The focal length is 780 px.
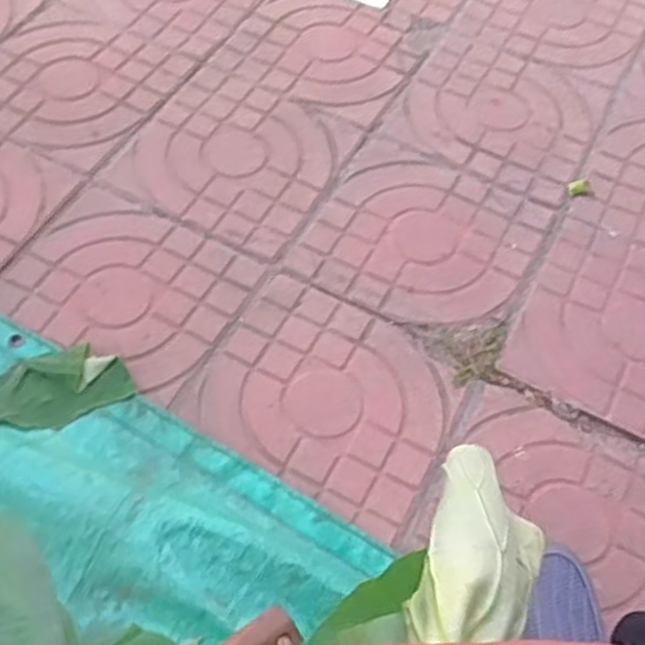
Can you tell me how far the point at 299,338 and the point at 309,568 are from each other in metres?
0.305

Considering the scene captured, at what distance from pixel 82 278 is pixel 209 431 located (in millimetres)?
278

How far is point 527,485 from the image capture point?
0.889m

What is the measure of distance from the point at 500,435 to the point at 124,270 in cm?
51.9

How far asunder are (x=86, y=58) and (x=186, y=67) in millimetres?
155

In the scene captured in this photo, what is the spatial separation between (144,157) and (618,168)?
0.701 m

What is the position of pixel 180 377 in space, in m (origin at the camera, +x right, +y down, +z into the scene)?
(-0.173, 0.067, 0.942)

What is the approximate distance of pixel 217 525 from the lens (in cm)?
80.5

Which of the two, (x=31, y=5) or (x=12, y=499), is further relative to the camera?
(x=31, y=5)

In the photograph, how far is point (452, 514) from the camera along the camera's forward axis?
53.5 cm

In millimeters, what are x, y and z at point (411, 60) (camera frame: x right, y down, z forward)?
(144, -426, 1305)

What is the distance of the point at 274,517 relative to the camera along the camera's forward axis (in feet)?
2.804

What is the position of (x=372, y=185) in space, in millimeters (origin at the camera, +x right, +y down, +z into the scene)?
(71, -197, 1146)

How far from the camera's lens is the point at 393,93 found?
125.8cm

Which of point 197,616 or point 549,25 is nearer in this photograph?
point 197,616

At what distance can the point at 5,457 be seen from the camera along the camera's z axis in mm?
825

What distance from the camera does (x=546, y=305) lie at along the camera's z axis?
3.448 ft

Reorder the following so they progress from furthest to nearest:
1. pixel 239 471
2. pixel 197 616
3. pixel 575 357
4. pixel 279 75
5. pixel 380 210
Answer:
pixel 279 75 → pixel 380 210 → pixel 575 357 → pixel 239 471 → pixel 197 616

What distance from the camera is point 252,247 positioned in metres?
1.066

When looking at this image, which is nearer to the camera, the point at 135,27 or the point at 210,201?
the point at 210,201

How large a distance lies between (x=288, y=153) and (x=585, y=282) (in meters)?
0.458

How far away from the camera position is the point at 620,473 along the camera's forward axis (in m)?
0.913

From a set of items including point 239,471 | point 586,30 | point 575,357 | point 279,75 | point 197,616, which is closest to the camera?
point 197,616
